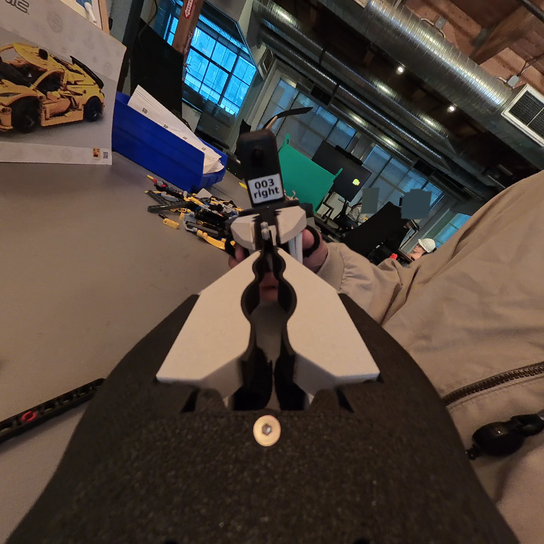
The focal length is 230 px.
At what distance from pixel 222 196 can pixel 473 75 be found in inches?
150.07

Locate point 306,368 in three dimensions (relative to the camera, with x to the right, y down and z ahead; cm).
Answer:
(1.0, 2.9, 6.8)

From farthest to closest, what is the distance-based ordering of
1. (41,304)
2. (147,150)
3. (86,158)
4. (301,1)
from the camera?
1. (301,1)
2. (147,150)
3. (86,158)
4. (41,304)

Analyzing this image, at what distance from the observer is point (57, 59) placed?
294 millimetres

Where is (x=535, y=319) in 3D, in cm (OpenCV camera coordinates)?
(22.8, 4.1, 19.8)

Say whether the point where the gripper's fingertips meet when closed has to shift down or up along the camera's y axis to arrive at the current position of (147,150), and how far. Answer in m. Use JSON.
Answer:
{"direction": "up", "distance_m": 0.259}

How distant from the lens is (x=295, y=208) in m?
0.210

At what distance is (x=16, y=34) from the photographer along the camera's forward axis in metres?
0.247

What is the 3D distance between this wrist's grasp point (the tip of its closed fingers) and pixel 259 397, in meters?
0.141

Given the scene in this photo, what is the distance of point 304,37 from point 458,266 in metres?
5.654

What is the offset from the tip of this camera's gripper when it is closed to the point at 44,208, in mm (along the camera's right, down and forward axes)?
(-259, -57, 106)

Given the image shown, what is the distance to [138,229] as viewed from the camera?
1.063 ft

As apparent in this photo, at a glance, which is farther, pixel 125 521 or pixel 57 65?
pixel 57 65

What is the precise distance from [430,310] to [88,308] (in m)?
0.365

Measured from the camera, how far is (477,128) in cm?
389.1

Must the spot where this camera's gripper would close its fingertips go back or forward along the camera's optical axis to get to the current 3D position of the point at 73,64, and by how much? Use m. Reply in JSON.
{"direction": "forward", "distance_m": 0.161}

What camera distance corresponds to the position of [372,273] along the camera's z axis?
377 mm

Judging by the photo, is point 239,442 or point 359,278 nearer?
point 239,442

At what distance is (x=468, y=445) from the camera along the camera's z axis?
18.9 cm

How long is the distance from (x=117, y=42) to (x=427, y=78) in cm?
405.8

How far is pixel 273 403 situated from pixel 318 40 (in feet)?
19.109

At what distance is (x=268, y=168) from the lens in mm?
267

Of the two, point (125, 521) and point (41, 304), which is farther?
point (41, 304)

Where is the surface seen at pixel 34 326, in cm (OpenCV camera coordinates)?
(-16.9, 3.8, 16.2)

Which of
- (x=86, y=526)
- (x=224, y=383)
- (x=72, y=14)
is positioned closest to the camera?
(x=86, y=526)

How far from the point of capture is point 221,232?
1.420 ft

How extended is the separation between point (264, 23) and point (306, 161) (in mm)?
5213
